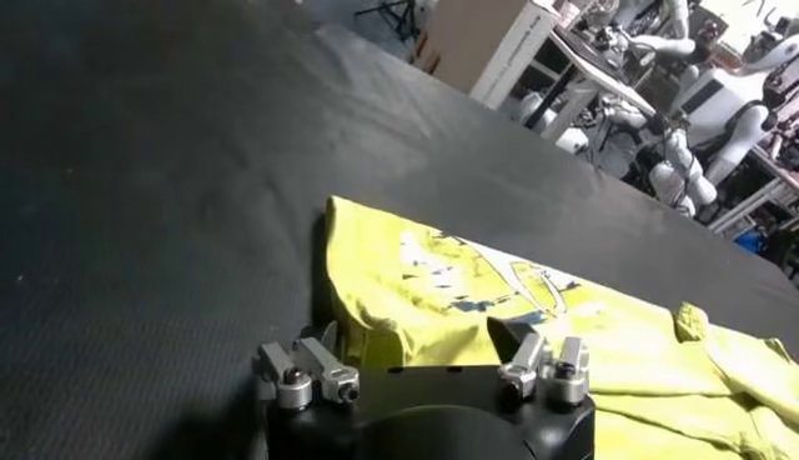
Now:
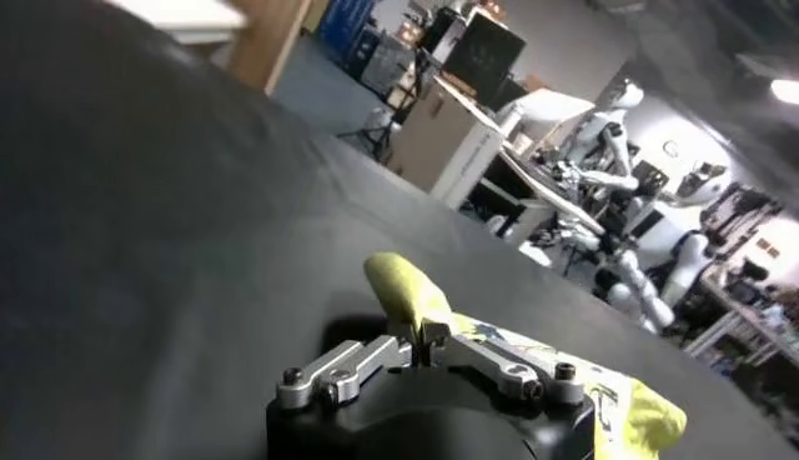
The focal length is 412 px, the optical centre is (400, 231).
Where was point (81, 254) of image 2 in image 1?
[143, 159]
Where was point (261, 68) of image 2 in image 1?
out of view
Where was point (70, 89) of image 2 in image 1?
out of view
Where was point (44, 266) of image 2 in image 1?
[115, 175]
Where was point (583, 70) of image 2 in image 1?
out of view
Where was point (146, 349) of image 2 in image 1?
[229, 249]
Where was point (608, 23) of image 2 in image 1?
out of view
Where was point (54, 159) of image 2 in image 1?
[79, 50]
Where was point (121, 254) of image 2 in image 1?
[178, 156]
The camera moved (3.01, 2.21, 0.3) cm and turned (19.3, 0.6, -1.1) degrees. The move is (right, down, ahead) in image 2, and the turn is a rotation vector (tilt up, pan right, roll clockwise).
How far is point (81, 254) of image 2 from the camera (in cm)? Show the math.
In image 1: (143, 159)
Lens distortion: small
Corrected for the turn = (143, 159) rotated by (-19.3, -0.6, 1.1) degrees = (138, 294)
Shift in x = 138 - 81 = 57 px
Pixels from centre = 138 - 400 = -262 px
Depth = (focal length * move right - pixels from centre * move ahead) / shift = (412 * 3.01 - (-262) * 0.3) / 57 = (1240.12 - (-78.6)) / 57 = 1318.72 / 57 = 23.1 cm
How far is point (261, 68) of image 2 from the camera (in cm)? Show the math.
In image 1: out of view, so can't triangulate
Depth by eye ≈ 109.8 cm
